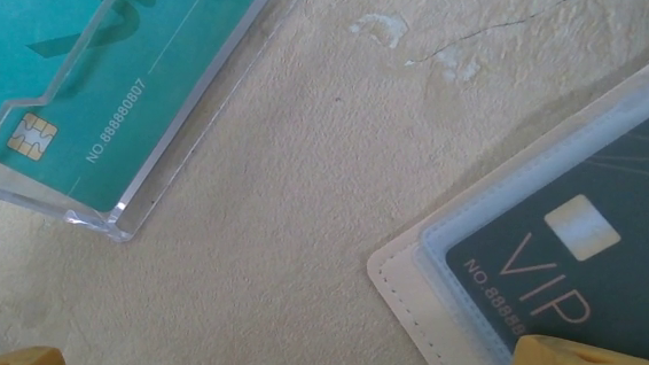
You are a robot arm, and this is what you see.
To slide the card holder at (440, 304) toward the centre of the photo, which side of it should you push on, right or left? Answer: right
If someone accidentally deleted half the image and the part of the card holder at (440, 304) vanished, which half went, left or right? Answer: right
